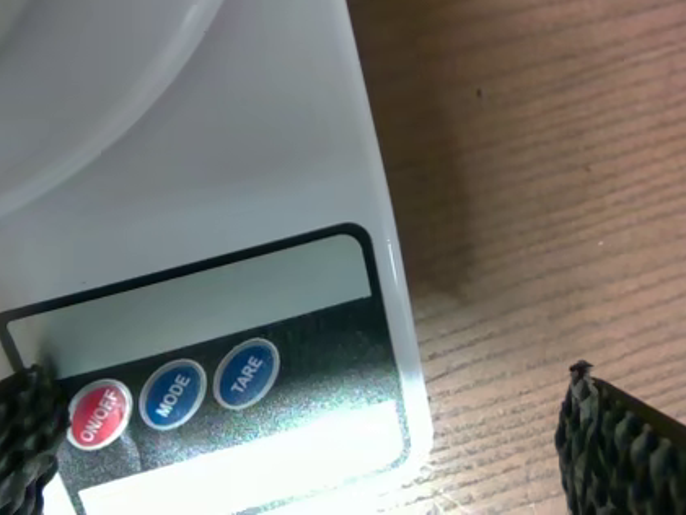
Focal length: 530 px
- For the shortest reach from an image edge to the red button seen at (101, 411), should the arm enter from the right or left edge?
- Left.
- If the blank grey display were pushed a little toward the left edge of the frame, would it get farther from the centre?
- Yes.
